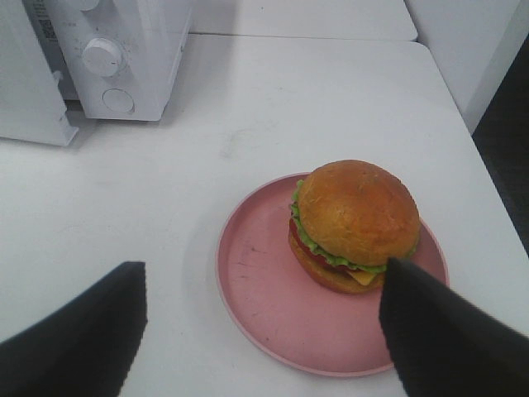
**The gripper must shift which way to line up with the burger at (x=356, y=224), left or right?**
Right.

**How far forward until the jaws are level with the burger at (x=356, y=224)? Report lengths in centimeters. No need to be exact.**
18cm.

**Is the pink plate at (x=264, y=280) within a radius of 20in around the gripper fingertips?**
Yes.

